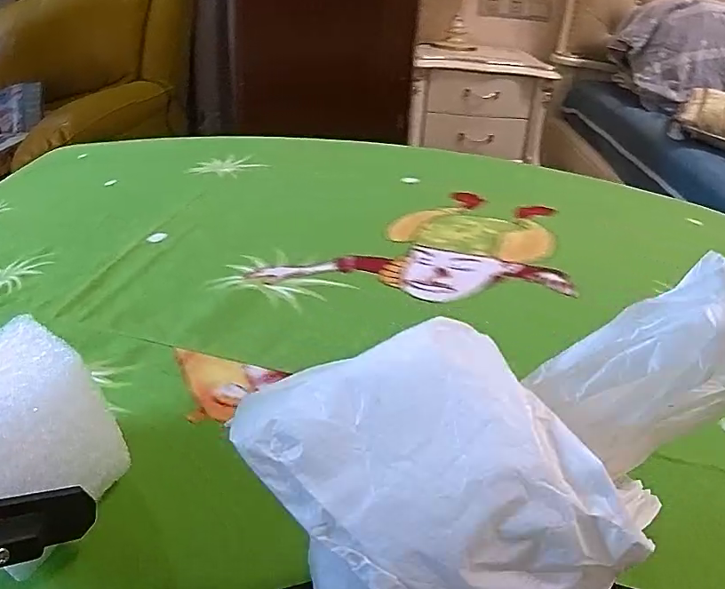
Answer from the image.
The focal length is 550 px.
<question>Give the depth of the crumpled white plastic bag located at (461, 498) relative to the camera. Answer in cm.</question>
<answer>6.6 centimetres.</answer>
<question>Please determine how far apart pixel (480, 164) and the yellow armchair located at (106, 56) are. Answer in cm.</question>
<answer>145.5 centimetres.</answer>
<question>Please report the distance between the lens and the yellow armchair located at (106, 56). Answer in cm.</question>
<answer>140.9 centimetres.</answer>
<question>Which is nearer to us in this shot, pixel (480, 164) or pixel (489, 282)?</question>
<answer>Pixel (489, 282).</answer>
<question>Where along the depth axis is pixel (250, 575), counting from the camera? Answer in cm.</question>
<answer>14.9 centimetres.</answer>
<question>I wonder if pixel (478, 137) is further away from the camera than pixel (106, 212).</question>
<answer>Yes.</answer>
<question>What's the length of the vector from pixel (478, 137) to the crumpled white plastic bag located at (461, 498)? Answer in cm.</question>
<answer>165.2 centimetres.</answer>
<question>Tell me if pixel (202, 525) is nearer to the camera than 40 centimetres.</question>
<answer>Yes.</answer>
